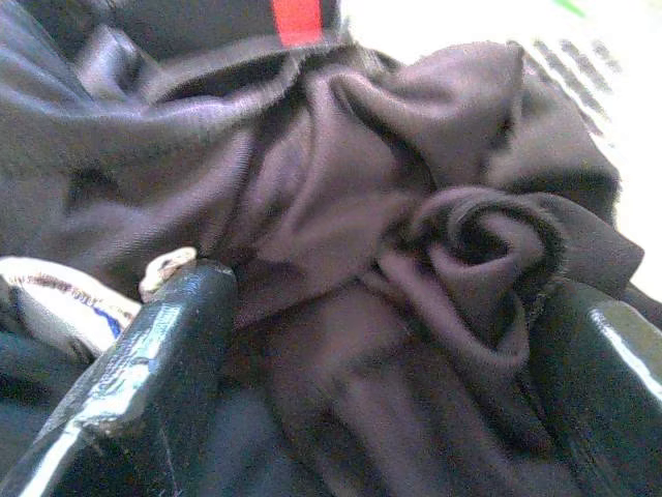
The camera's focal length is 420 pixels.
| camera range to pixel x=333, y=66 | 12.1 cm |
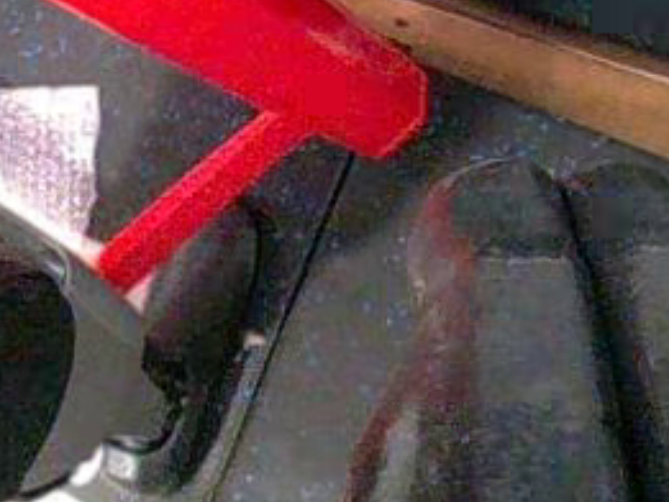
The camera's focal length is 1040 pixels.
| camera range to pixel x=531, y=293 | 7.1 cm |
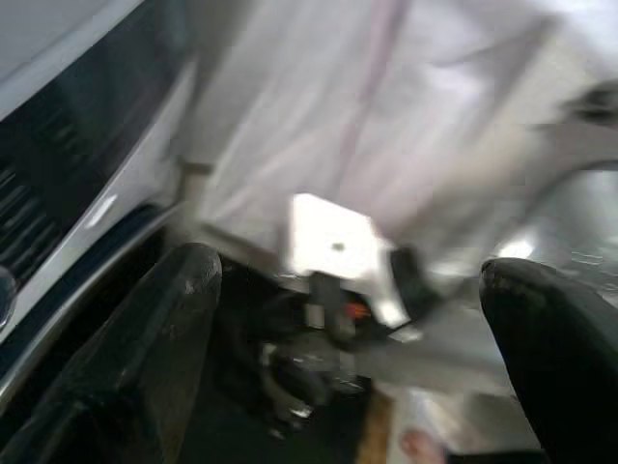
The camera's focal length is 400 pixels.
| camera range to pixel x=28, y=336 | 31.9 cm |
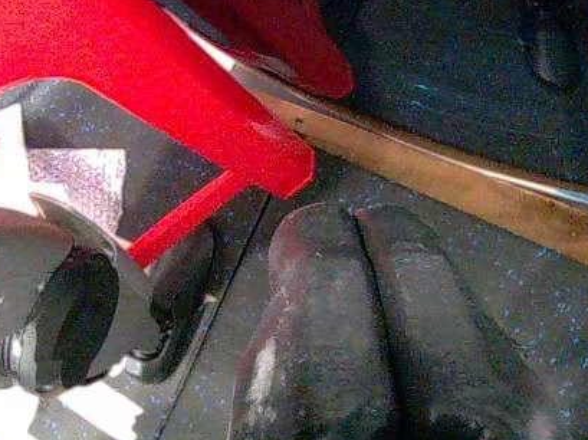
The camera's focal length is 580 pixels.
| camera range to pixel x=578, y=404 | 59.3 cm |
